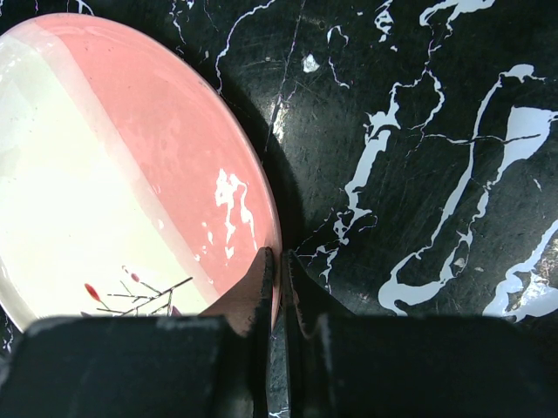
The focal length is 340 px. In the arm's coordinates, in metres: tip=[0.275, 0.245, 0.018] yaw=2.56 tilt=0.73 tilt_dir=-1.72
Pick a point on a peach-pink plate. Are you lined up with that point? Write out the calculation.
Peach-pink plate: pixel (134, 189)
Where the gripper would land if lowered straight down: (282, 253)
Error right in the image ≈ -0.074 m
Error up in the image ≈ 0.028 m
Image right, in the arm's axes = (cos(yaw), sin(yaw)) = (cos(2.56), sin(2.56)) = (-0.836, 0.549)
Image up, in the arm's axes = (-sin(yaw), cos(yaw)) = (-0.549, -0.836)
Move = error right × image right + error up × image up = -0.074 × (-0.836, 0.549) + 0.028 × (-0.549, -0.836) = (0.046, -0.064) m
New position = tip + move = (0.275, 0.245) + (0.046, -0.064) = (0.321, 0.181) m
Distance to move = √(0.046² + (-0.064)²) = 0.079 m
Lined up (within 0.02 m)? 0.079 ≥ 0.02, so no
